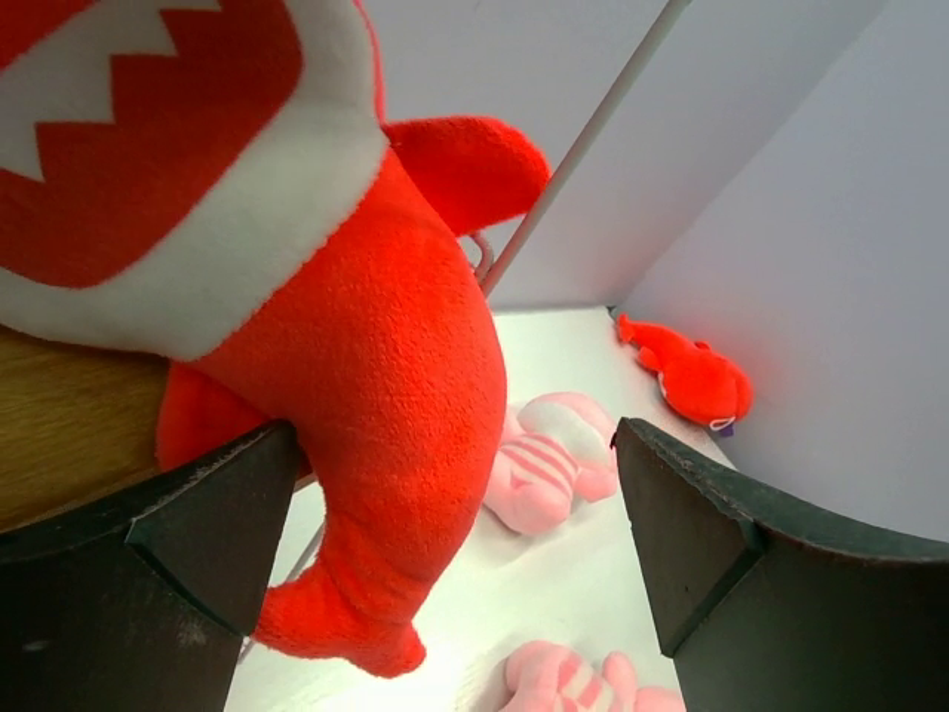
Gripper stays still; the pink animal near x=555, y=453 moves. Left or right in the image to align?
Options: right | left

left

Which way does the pink animal near x=555, y=453 need to move relative to the camera to reach the small fin near x=479, y=171, farther or closer?
Options: closer | farther

closer

Looking at the picture, is the small fin near x=479, y=171 down or up from the pink animal near x=555, y=453? Just say which.
Options: down | up

up

